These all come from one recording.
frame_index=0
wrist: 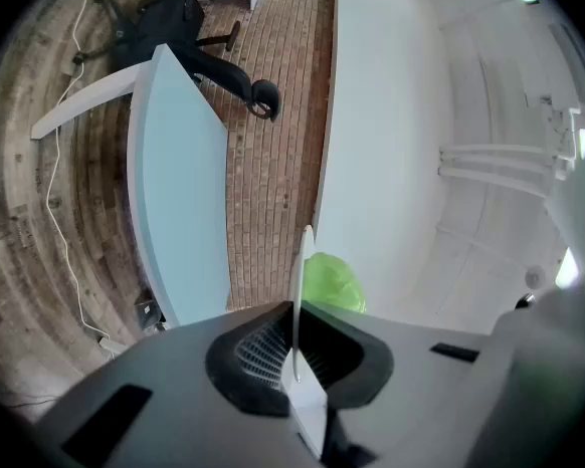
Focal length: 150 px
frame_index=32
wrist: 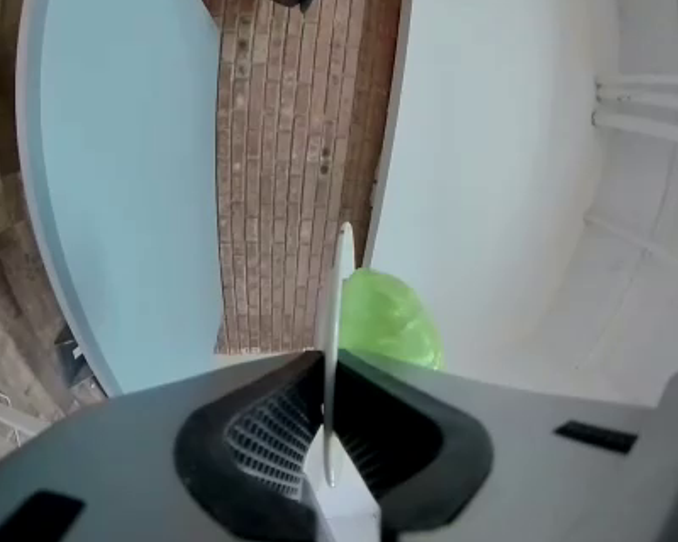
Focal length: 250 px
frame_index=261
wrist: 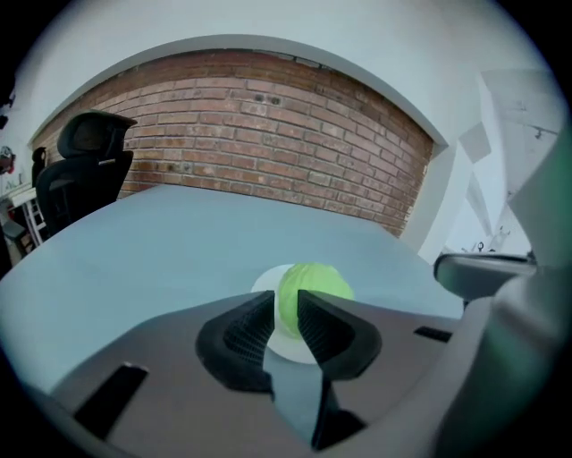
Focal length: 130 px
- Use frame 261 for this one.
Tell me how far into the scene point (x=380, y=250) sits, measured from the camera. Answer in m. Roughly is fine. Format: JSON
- {"value_m": 0.39}
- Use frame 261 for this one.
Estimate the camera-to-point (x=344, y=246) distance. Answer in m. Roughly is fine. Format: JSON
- {"value_m": 0.36}
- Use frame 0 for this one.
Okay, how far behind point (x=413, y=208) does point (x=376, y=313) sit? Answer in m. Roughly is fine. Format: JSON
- {"value_m": 0.51}
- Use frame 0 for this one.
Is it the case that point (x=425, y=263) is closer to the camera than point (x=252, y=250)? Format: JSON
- {"value": false}
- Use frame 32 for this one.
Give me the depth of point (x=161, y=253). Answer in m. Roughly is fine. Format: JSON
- {"value_m": 0.46}
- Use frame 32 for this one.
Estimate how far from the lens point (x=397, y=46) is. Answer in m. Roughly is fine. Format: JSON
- {"value_m": 0.71}
